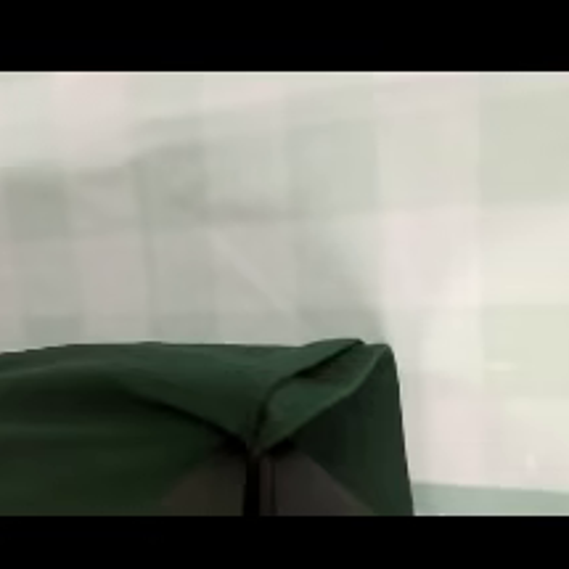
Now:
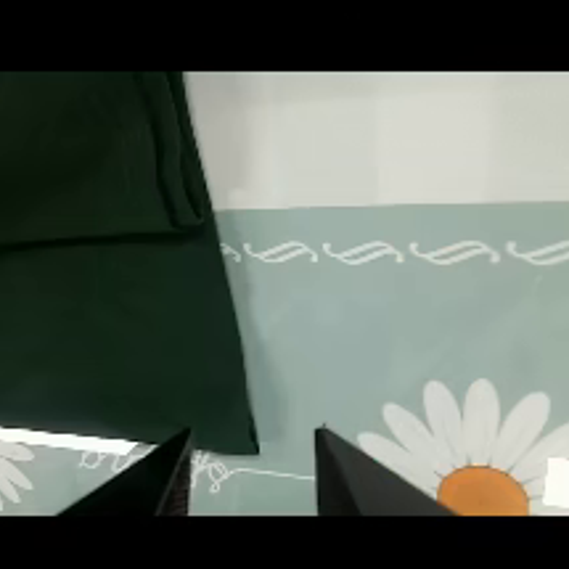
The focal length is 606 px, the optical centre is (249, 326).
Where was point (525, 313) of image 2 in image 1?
out of view
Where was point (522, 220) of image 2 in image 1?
out of view
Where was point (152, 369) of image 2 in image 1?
out of view
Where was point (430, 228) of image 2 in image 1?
out of view
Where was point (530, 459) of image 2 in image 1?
out of view
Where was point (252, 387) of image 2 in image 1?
out of view
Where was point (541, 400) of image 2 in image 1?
out of view
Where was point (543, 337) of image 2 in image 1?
out of view
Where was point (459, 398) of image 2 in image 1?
out of view
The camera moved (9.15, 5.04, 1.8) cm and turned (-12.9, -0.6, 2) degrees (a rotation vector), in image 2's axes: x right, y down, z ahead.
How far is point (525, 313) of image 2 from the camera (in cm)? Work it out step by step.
Match in image 1: out of view, so can't triangulate
Estimated depth ≈ 25.4 cm
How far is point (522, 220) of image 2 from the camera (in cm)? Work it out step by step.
Match in image 1: out of view, so can't triangulate
Estimated depth ≈ 23.9 cm
